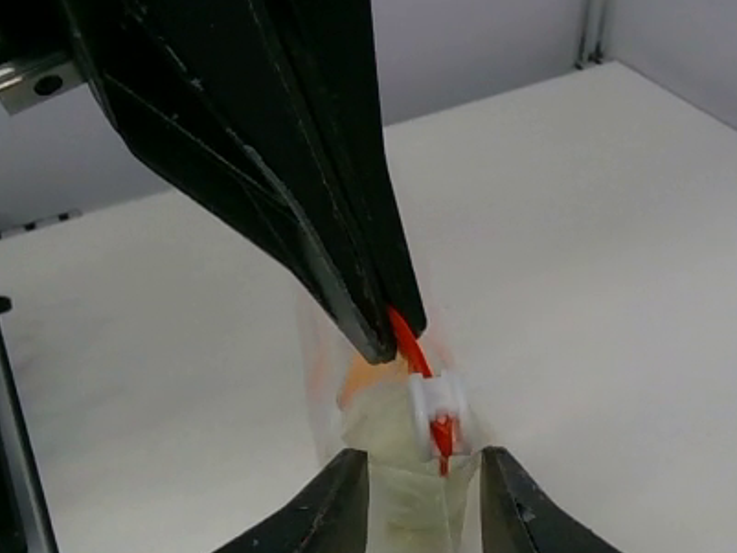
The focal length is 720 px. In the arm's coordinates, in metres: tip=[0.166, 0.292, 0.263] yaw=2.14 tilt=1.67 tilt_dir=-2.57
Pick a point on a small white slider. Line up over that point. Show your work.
Small white slider: at (438, 401)
Where the gripper would land: (423, 468)
Offset right in the image ≈ 0.004 m
Offset up in the image ≈ 0.006 m
Image right, in the arm's axes = (cos(yaw), sin(yaw)) = (cos(2.14), sin(2.14)) = (-0.539, 0.842)
Image up, in the arm's axes = (-sin(yaw), cos(yaw)) = (-0.842, -0.539)
Move = offset right × image right + offset up × image up = 0.004 × (-0.539, 0.842) + 0.006 × (-0.842, -0.539) = (-0.007, 0.000) m
Goal = tip + move = (0.166, 0.292) + (-0.007, 0.000) = (0.159, 0.292) m
Distance to move = √((-0.007)² + 0.000²) = 0.007 m
Lined up to begin with (within 0.02 m)? 0.007 < 0.02, so yes
